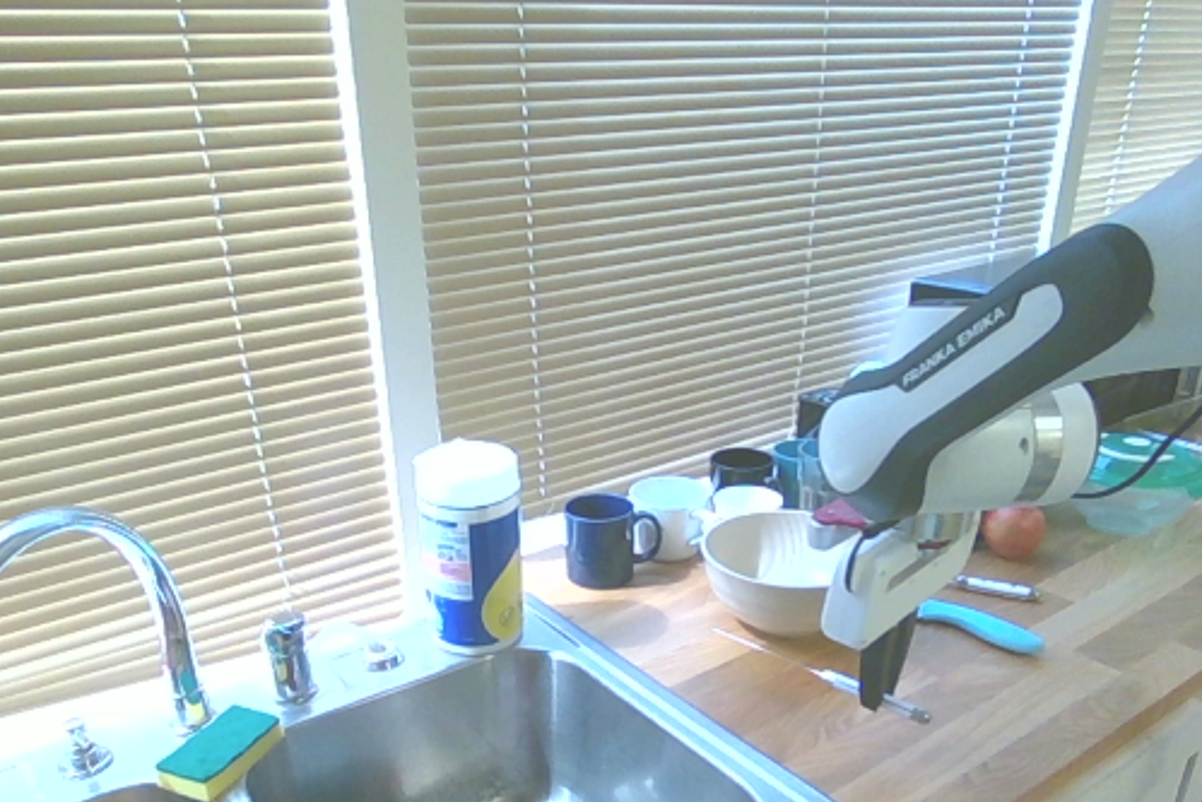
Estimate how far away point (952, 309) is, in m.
0.67
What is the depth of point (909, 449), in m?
0.57
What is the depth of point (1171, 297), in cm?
43.7
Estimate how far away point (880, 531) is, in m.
0.72
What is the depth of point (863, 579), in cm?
70.3
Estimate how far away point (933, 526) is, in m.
0.72
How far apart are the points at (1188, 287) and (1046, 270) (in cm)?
6.3
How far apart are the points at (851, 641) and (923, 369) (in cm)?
24.5
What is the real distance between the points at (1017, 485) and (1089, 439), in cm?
5.3
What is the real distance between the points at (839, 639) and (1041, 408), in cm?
22.0
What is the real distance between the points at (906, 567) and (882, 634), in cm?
6.3
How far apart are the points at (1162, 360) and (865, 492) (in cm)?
17.8
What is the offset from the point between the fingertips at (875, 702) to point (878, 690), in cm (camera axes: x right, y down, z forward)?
-0.7, -1.5, -2.2
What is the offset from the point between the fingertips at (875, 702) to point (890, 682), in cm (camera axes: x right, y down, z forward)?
0.4, -2.0, -2.1
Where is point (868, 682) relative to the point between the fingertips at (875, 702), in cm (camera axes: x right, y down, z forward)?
-1.3, -2.0, -1.8
